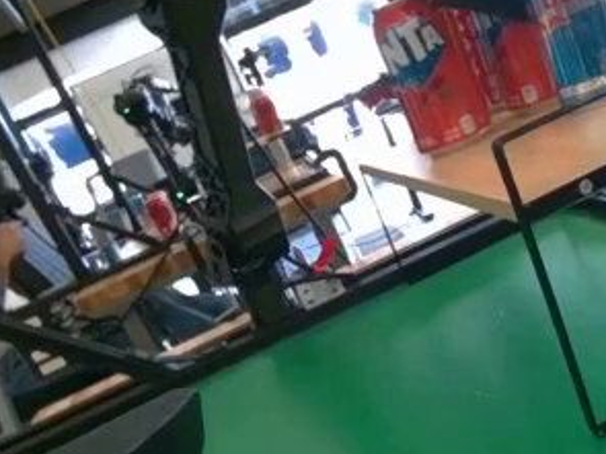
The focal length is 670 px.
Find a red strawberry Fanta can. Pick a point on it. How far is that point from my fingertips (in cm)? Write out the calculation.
Where the fingertips would meet: pixel (457, 430), depth ≈ 10.9 cm
Red strawberry Fanta can: pixel (444, 101), depth ≈ 53.8 cm
Ahead = object depth - fingertip depth = 53.8 - 10.9 = 42.9 cm
Right of the fingertips ≈ 3.2 cm
Down from the fingertips ≈ -19.2 cm
Distance = sqrt(ahead^2 + right^2 + down^2) = sqrt(42.9^2 + 3.2^2 + (-19.2)^2) = 47.1 cm
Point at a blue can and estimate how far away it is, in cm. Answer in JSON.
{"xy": [572, 13], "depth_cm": 46.8}
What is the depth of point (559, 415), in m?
0.431
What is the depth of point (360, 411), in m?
0.539
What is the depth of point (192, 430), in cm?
10.3
